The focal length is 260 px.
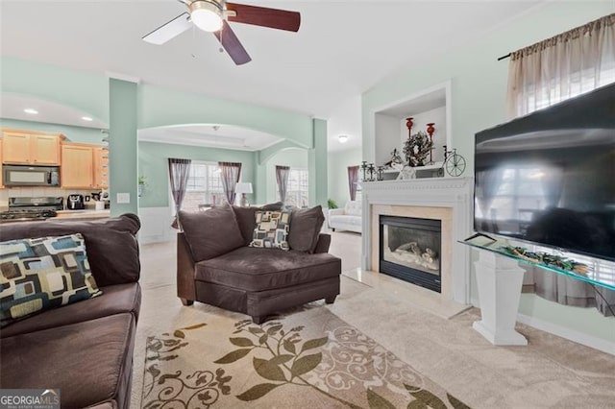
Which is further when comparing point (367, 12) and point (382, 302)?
point (382, 302)

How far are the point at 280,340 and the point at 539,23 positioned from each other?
3298 mm

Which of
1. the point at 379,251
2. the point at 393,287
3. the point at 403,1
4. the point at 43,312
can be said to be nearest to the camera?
the point at 43,312

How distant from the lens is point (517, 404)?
1.35 meters

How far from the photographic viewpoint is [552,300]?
1952mm

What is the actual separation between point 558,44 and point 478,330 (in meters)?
2.29

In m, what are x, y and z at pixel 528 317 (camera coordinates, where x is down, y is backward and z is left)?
(0.97, -2.21, -1.89)

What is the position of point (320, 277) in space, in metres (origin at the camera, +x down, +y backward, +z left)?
(0.70, -2.47, -0.12)

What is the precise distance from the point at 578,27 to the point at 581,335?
2256 millimetres

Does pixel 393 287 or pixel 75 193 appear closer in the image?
pixel 393 287

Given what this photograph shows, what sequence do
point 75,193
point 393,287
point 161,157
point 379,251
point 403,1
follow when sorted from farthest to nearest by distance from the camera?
point 161,157 → point 75,193 → point 379,251 → point 393,287 → point 403,1

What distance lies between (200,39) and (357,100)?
2.49 meters

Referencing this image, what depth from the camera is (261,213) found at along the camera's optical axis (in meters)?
3.07

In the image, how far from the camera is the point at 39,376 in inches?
34.1

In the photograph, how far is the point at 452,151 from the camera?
2.72m

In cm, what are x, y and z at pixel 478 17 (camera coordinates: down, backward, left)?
(-163, -225, -149)

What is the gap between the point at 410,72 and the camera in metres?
3.15

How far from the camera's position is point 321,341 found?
1934mm

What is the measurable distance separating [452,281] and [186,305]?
8.94ft

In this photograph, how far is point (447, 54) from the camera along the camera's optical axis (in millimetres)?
2773

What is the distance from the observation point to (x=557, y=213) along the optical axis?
1473mm

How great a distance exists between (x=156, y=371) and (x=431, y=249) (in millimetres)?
2848
